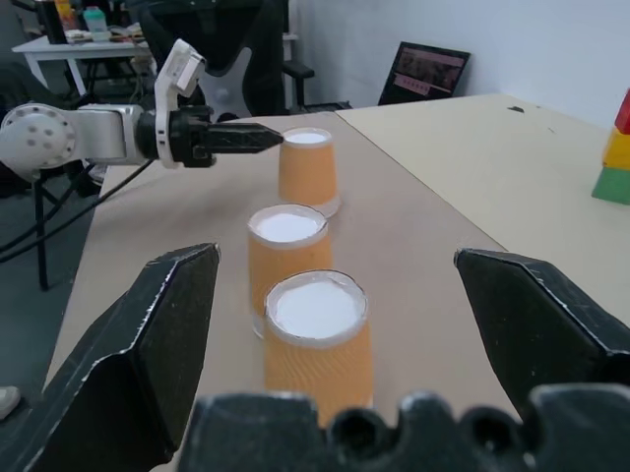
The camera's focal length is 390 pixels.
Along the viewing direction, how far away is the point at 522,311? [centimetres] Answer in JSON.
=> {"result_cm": 7.5}
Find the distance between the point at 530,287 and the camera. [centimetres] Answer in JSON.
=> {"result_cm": 7.3}
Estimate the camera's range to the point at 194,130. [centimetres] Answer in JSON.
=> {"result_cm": 36.6}
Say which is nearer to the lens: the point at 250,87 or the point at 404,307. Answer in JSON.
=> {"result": "point at 404,307"}
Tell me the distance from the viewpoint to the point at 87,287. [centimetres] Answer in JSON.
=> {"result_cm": 32.5}
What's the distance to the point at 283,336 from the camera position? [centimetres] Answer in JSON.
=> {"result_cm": 18.5}
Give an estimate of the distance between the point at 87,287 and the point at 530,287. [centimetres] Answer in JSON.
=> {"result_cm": 34.4}
